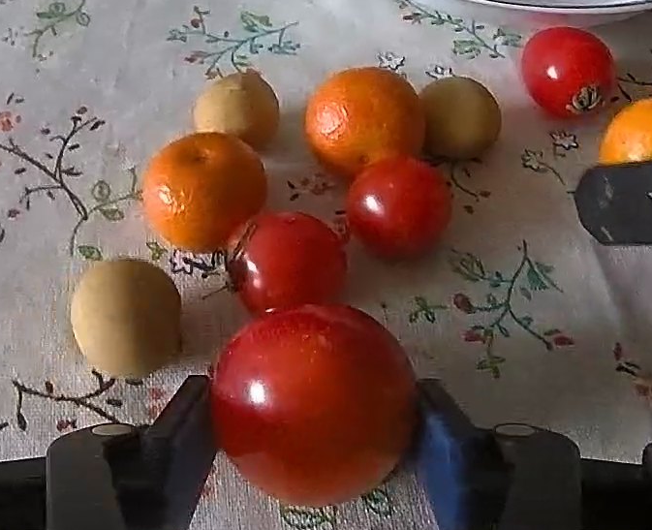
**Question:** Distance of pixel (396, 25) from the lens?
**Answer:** 26 cm.

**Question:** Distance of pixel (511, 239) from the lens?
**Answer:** 20 cm.

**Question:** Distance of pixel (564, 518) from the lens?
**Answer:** 8 cm.

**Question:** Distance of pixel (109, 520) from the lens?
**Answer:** 8 cm.

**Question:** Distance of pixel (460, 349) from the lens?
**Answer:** 18 cm.

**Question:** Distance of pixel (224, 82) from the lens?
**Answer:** 20 cm.

